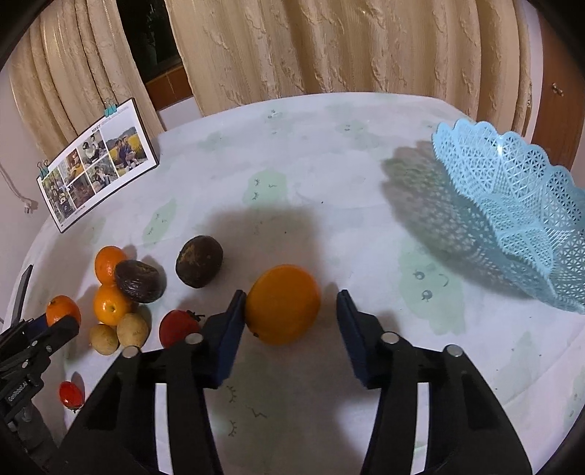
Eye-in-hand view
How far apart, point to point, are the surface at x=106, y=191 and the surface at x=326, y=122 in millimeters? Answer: 406 millimeters
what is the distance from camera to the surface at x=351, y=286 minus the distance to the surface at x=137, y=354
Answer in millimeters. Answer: 72 millimeters
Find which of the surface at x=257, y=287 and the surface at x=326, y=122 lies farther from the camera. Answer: the surface at x=326, y=122
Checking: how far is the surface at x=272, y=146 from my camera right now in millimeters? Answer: 272 millimeters
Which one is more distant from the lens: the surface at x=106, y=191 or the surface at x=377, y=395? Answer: the surface at x=106, y=191
